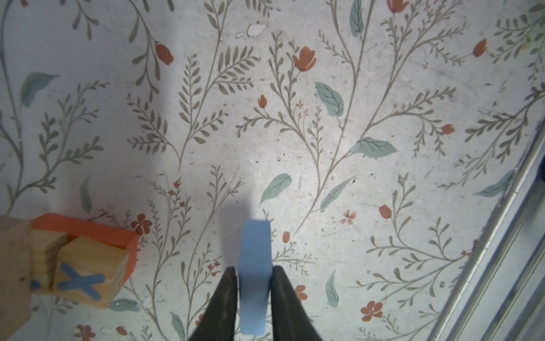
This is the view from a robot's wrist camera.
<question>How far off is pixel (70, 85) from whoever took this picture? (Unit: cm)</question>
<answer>It's about 11.1 centimeters away.</answer>
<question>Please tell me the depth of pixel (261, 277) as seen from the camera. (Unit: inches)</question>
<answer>It's about 3.4 inches away.</answer>
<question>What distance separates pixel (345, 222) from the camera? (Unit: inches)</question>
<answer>5.3 inches, roughly.</answer>
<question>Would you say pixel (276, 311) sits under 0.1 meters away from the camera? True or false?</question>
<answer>true</answer>
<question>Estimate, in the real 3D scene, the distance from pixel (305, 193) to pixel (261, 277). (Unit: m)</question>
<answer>0.061 meters or so.</answer>
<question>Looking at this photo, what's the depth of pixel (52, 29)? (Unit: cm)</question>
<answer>About 10.4 centimeters from the camera.</answer>
